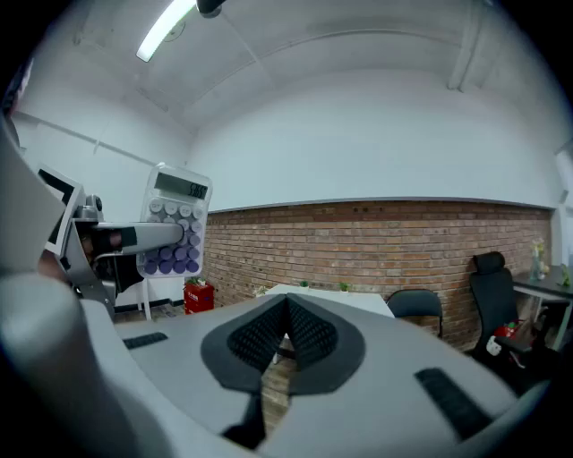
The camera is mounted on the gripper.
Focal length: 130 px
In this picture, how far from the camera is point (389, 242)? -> About 82.1 cm
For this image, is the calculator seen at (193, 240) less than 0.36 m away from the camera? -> Yes
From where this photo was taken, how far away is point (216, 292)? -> About 140.3 cm
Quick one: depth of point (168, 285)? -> About 157.2 cm
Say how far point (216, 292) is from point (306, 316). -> About 173.4 cm
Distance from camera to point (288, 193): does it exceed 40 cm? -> Yes
